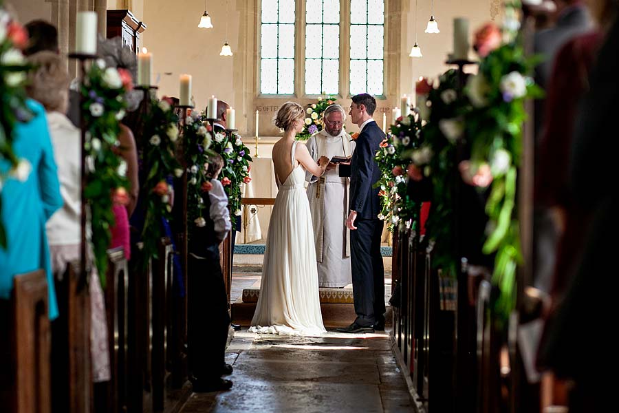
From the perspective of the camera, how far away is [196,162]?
4984 mm

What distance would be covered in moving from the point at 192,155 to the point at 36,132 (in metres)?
2.35

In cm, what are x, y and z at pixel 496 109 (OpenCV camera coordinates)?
(50, -26, 234)

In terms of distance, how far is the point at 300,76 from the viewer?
565 inches

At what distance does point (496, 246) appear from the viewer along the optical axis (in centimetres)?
252

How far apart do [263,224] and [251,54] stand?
9.83ft

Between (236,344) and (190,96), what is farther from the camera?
(236,344)

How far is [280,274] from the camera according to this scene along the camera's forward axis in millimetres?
7000

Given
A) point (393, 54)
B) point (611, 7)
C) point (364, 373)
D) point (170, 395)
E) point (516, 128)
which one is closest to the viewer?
point (611, 7)

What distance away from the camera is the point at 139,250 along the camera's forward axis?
3.92 m

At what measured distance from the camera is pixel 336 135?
809 centimetres

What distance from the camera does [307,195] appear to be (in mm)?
8070

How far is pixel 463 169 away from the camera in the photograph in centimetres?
256

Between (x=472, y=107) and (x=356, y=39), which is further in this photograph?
(x=356, y=39)

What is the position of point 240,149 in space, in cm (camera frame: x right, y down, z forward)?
(-55, -46, 704)

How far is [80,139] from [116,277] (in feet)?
2.02

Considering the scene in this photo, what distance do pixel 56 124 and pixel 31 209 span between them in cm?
42

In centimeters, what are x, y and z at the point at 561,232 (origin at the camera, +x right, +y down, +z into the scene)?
(58, 6, 205)

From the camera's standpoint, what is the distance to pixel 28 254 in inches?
105

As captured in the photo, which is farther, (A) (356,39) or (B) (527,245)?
(A) (356,39)

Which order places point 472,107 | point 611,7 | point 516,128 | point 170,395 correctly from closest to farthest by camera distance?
point 611,7
point 516,128
point 472,107
point 170,395

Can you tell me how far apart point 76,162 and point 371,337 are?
425cm

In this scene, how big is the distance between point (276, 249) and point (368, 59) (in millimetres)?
7910
